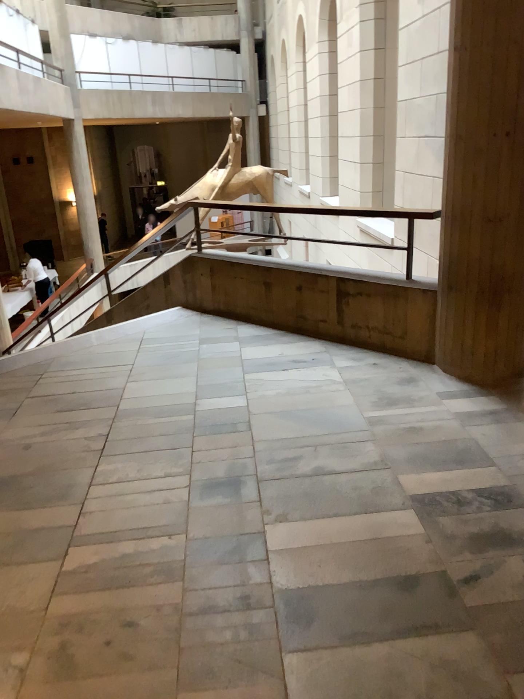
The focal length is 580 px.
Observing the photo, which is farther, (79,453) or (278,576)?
(79,453)

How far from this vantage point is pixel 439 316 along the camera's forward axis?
138 inches

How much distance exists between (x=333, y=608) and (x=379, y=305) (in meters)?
2.36

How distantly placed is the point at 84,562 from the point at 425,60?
2991 mm

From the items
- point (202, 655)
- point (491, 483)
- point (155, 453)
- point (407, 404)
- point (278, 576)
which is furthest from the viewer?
point (407, 404)

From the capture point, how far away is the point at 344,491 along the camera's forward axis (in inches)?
96.0

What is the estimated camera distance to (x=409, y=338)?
12.3 feet

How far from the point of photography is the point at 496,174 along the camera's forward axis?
9.68 ft

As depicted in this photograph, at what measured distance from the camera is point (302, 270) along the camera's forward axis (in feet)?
14.1

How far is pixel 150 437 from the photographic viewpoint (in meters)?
3.02

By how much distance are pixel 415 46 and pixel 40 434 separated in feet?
9.77

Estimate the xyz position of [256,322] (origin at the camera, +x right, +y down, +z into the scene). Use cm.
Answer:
(-3, -16, 469)

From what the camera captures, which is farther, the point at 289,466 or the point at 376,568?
the point at 289,466

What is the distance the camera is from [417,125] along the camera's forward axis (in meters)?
3.31

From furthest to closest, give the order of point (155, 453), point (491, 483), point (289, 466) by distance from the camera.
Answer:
point (155, 453) → point (289, 466) → point (491, 483)

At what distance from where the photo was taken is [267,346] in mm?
4168

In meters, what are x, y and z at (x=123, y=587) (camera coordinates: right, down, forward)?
(-0.47, 0.84, 2.00)

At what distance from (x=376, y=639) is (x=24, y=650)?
107 cm

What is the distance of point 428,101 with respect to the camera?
3191 millimetres

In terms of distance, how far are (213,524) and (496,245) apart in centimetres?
201

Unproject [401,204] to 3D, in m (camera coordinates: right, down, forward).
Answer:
(0.86, -0.84, 3.57)

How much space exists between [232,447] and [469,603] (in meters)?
1.34

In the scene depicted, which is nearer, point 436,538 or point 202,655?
point 202,655
